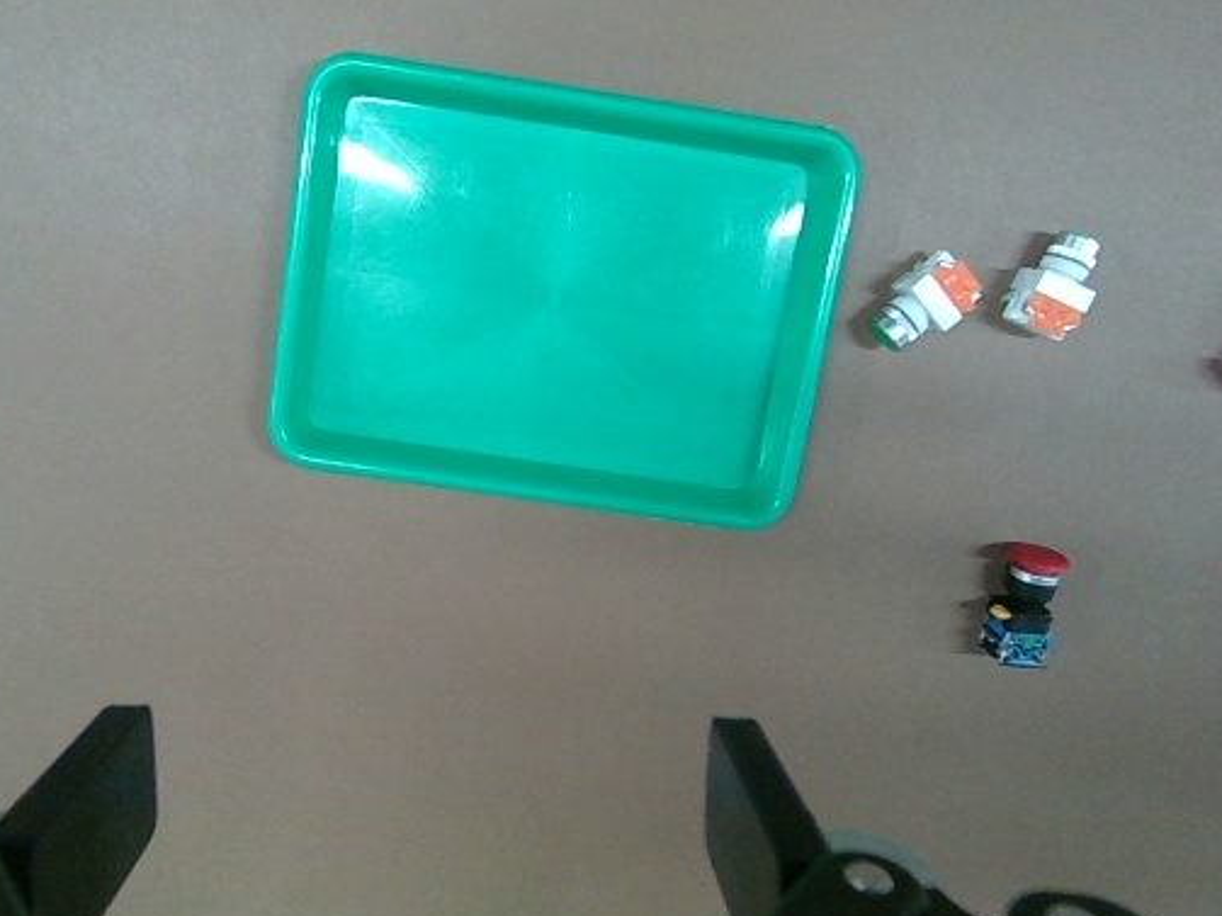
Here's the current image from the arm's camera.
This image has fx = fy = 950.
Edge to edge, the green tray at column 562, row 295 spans 13.4 in.
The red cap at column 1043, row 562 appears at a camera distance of 24.2 in.
